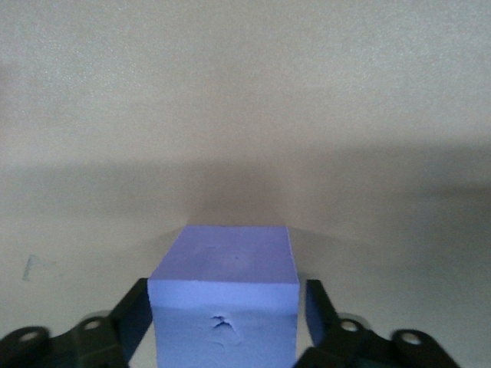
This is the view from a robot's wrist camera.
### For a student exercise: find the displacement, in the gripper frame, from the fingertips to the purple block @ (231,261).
0.1 inches right, 1.3 inches up and 1.2 inches back.

